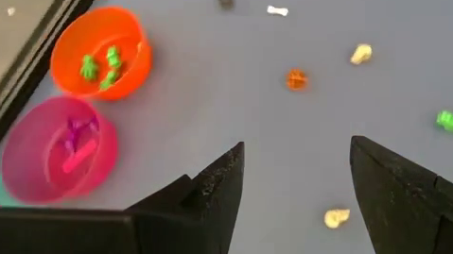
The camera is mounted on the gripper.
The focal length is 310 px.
Prompt: Determine the physical width of the pink bowl seen at x=60, y=152.
Response: 4.7 inches or so.

Prompt: What would you say the width of the orange bowl seen at x=106, y=27 is?
Response: I'd estimate 4.7 inches.

Prompt: I'm wondering how far the pink bowl seen at x=60, y=152 is from the orange bowl seen at x=106, y=27.
Response: Best guess: 6.5 inches.

Prompt: How far off is the pink bowl seen at x=60, y=152 from whoever took this picture?
Response: About 14.3 inches.

Prompt: If I'm looking through this camera, how far away is the orange bowl seen at x=106, y=27?
Response: Roughly 15.7 inches from the viewpoint.

